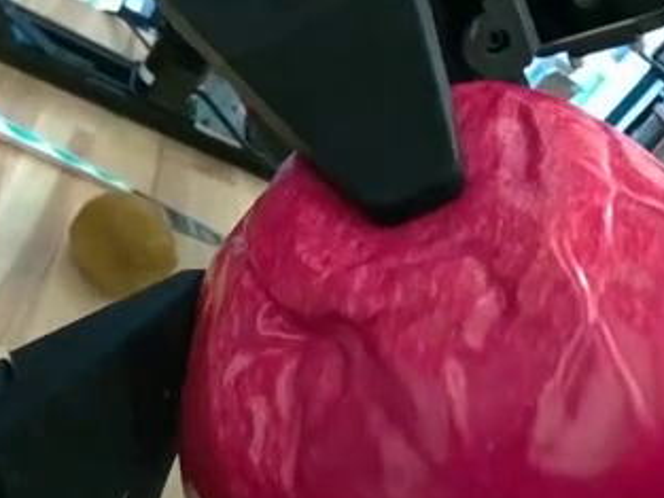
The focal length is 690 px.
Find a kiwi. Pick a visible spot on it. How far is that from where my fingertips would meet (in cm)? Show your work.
Where the fingertips would meet: pixel (481, 305), depth ≈ 10.9 cm
Kiwi: pixel (124, 251), depth ≈ 43.7 cm
Ahead = object depth - fingertip depth = 43.7 - 10.9 = 32.8 cm
Right of the fingertips ≈ -19.4 cm
Down from the fingertips ≈ 2.2 cm
Total distance = sqrt(ahead^2 + right^2 + down^2) = sqrt(32.8^2 + (-19.4)^2 + 2.2^2) = 38.2 cm
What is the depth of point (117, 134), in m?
0.589
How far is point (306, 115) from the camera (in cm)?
8.5
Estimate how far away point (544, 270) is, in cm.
7.3
